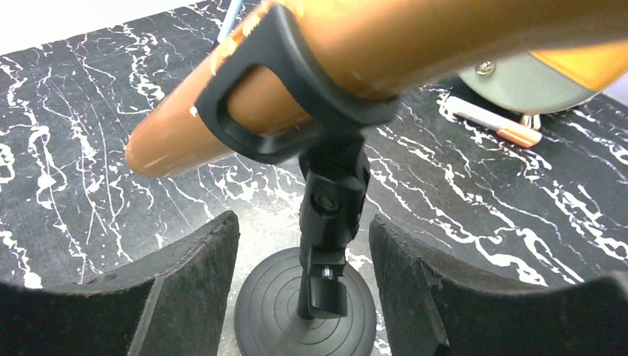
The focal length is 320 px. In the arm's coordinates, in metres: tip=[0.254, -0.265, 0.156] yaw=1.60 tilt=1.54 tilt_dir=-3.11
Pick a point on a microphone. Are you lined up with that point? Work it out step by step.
Microphone: pixel (389, 44)
Going straight down, the gripper lands at: (289, 310)
Gap right in the image ≈ 0.011 m
Gap up in the image ≈ -0.015 m, after correcting for the viewing angle (in raw pixels, the point is above the landing spot)
Image right, in the arm's axes = (cos(yaw), sin(yaw)) = (cos(1.60), sin(1.60)) = (-0.029, 1.000)
Image up, in the arm's axes = (-sin(yaw), cos(yaw)) = (-1.000, -0.029)
Move = gap right × image right + gap up × image up = 0.011 × (-0.029, 1.000) + (-0.015) × (-1.000, -0.029) = (0.015, 0.011) m
Goal = tip + move = (0.254, -0.265) + (0.015, 0.011) = (0.269, -0.254) m
Length of the move = √(0.015² + 0.011²) = 0.019 m
Lined up (within 0.02 m)? 0.019 < 0.02, so yes
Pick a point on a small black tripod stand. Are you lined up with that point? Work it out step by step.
Small black tripod stand: pixel (332, 328)
Going straight down, the gripper lands at: (289, 310)
Gap right in the image ≈ 0.036 m
Gap up in the image ≈ -0.013 m
Image right, in the arm's axes = (cos(yaw), sin(yaw)) = (cos(1.60), sin(1.60)) = (-0.029, 1.000)
Image up, in the arm's axes = (-sin(yaw), cos(yaw)) = (-1.000, -0.029)
Move = gap right × image right + gap up × image up = 0.036 × (-0.029, 1.000) + (-0.013) × (-1.000, -0.029) = (0.012, 0.036) m
Goal = tip + move = (0.254, -0.265) + (0.012, 0.036) = (0.266, -0.229) m
Length of the move = √(0.012² + 0.036²) = 0.038 m
Lined up (within 0.02 m)? 0.038 ≥ 0.02, so no
